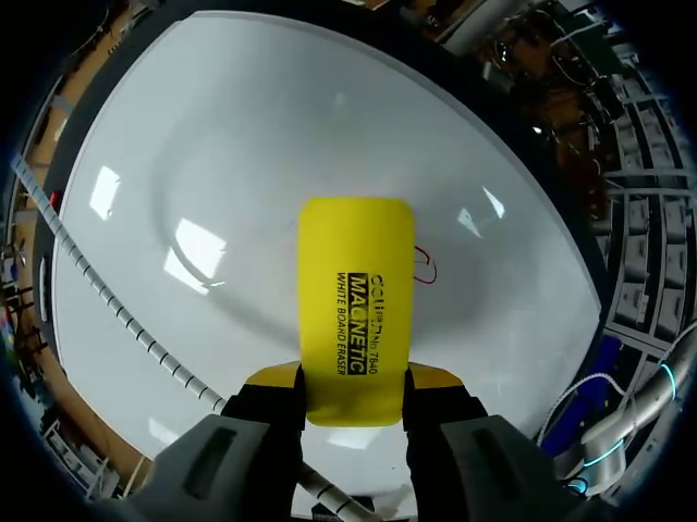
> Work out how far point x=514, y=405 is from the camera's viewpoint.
around 8.7 inches
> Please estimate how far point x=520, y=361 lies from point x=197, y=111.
around 16.4 inches
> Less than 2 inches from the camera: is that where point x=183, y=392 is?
no
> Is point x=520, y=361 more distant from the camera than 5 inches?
yes
